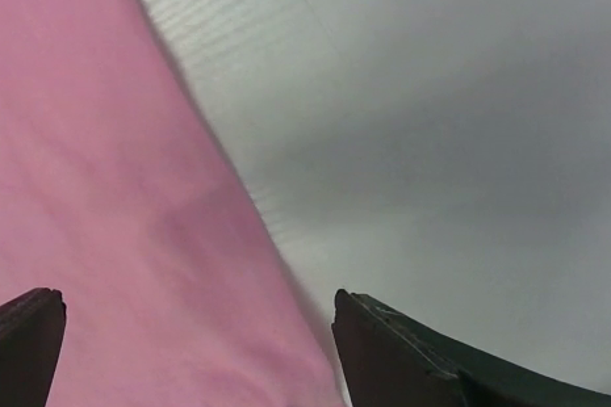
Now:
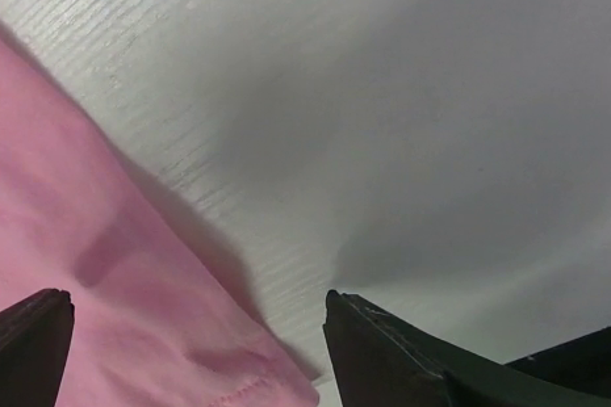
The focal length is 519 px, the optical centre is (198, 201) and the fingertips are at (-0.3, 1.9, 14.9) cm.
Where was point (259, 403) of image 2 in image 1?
out of view
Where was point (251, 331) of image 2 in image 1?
[333, 400]
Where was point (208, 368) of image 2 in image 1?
out of view
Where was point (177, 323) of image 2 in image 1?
[280, 381]
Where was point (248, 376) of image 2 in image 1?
out of view
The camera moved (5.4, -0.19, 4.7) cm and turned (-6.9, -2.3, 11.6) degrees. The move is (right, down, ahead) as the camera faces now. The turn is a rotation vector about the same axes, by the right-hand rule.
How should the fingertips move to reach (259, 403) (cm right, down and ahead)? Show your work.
In image 1: out of view, so can't triangulate
Depth by eye: about 17.3 cm
Right of the camera = (x - centre x) * depth / focal length = (259 - 198) * 17.3 / 519 = 2.0 cm
Down from the camera = (y - centre y) * depth / focal length = (403 - 201) * 17.3 / 519 = 6.7 cm
From the fingertips = (right, down, depth) - fingertips = (2.0, 6.7, 17.3) - (-0.3, 1.9, 14.9) = (2.3, 4.8, 2.4) cm
Between the fingers? no
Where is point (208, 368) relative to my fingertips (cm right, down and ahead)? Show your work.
In image 1: out of view, so can't triangulate
Depth by eye: about 17.4 cm
Right of the camera = (x - centre x) * depth / focal length = (208 - 198) * 17.4 / 519 = 0.3 cm
Down from the camera = (y - centre y) * depth / focal length = (368 - 201) * 17.4 / 519 = 5.6 cm
From the fingertips = (right, down, depth) - fingertips = (0.3, 5.6, 17.4) - (-0.3, 1.9, 14.9) = (0.6, 3.7, 2.5) cm
Between the fingers? no
